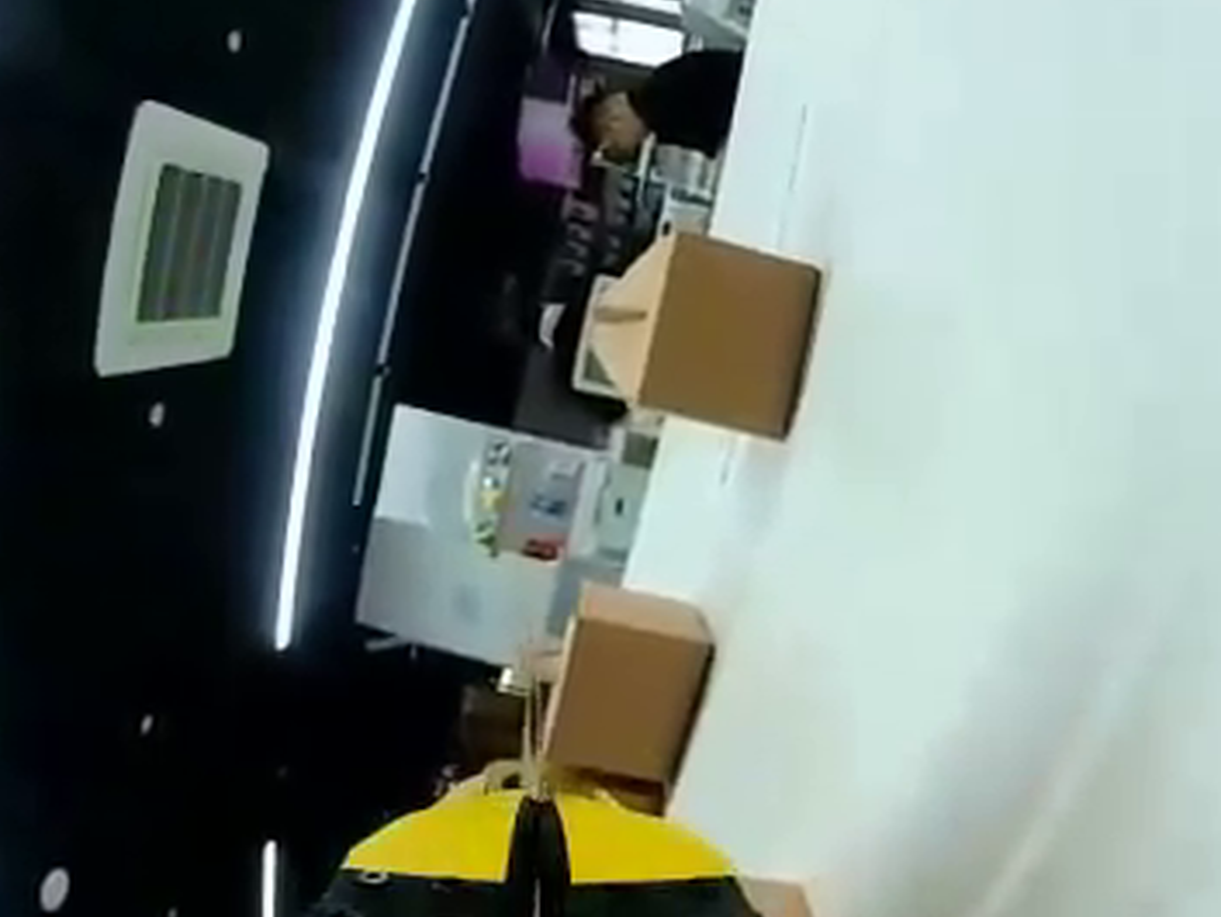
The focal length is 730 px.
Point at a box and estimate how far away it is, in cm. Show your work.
Location: (703, 330)
Edge pixels: (681, 413), (722, 241)
Size in pixels = sqrt((722 - 681)^2 + (413 - 241)^2) = 177 px
True size: about 9.4 cm
Depth = focal length * true size / size in pixels = 730 * 9.4 / 177 = 38.8 cm
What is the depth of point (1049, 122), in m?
0.14
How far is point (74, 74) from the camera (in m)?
1.64
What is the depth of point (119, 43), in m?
1.78
